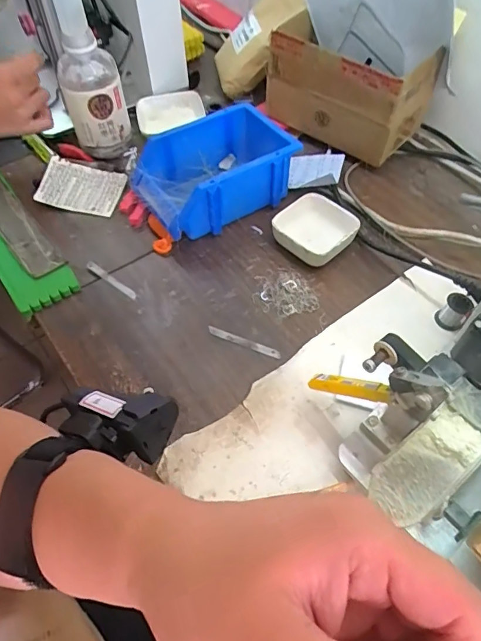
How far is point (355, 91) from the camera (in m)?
0.603
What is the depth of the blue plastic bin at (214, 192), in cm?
59.0
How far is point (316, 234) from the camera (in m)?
0.542
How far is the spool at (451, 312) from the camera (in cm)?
48.3
